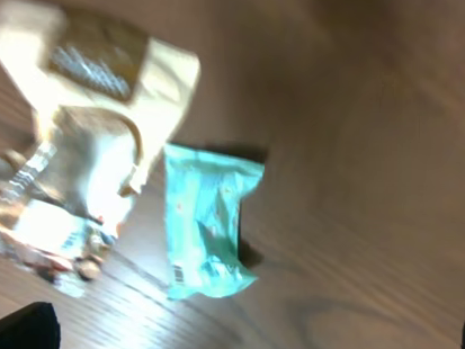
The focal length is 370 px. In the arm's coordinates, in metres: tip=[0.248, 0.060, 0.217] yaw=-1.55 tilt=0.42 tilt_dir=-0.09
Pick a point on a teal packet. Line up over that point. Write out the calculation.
Teal packet: at (212, 178)
Spot straight below the gripper: (216, 228)
Gap right in the image ≈ -0.004 m
Gap up in the image ≈ 0.040 m
Image right, in the arm's axes = (cos(yaw), sin(yaw)) = (cos(-1.55), sin(-1.55)) = (0.021, -1.000)
Image up, in the arm's axes = (-sin(yaw), cos(yaw)) = (1.000, 0.021)
Move = gap right · image right + gap up · image up = -0.004 · (0.021, -1.000) + 0.040 · (1.000, 0.021) = (0.040, 0.005) m
Target = tip + move = (0.248, 0.060) + (0.040, 0.005) = (0.288, 0.065) m
Distance to move = √(0.040² + 0.005²) = 0.040 m
Lined up before moving (within 0.02 m)? 0.040 ≥ 0.02, so no
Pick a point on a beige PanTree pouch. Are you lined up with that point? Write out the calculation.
Beige PanTree pouch: at (105, 81)
Spot straight below the gripper: (216, 228)
Gap right in the image ≈ -0.086 m
Gap up in the image ≈ 0.112 m
Image right, in the arm's axes = (cos(yaw), sin(yaw)) = (cos(-1.55), sin(-1.55)) = (0.021, -1.000)
Image up, in the arm's axes = (-sin(yaw), cos(yaw)) = (1.000, 0.021)
Move = gap right · image right + gap up · image up = -0.086 · (0.021, -1.000) + 0.112 · (1.000, 0.021) = (0.110, 0.088) m
Target = tip + move = (0.248, 0.060) + (0.110, 0.088) = (0.358, 0.148) m
Distance to move = √(0.110² + 0.088²) = 0.141 m
Lined up (within 0.02 m)? 0.141 ≥ 0.02, so no
